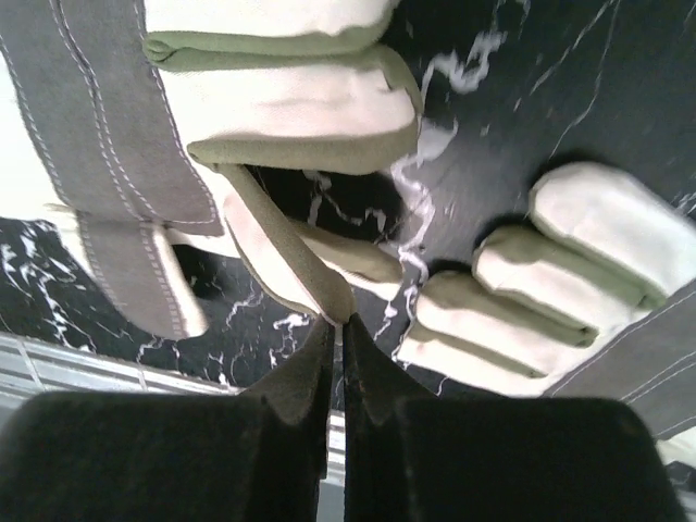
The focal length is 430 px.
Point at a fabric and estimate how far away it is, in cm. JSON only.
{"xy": [294, 27], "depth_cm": 11.6}
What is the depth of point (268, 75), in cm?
12.8
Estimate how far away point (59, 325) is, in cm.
28.7
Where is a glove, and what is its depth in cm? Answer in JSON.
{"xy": [547, 298], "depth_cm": 20.4}
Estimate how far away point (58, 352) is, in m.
0.306
